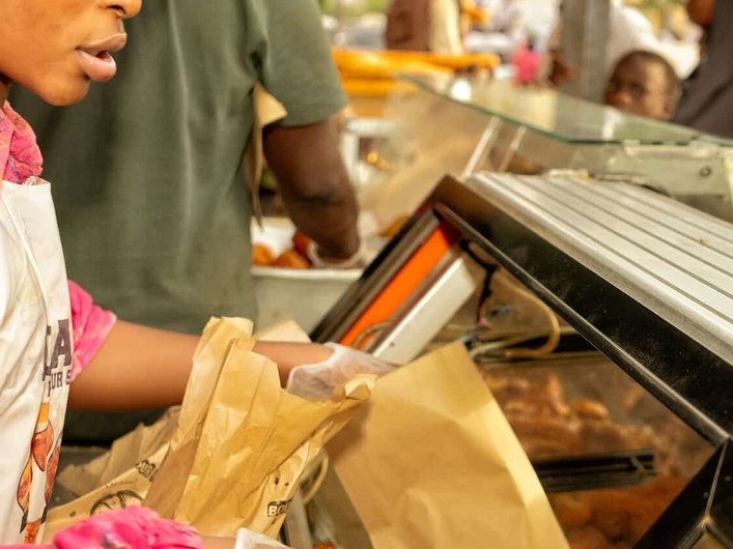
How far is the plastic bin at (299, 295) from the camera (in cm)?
328.7
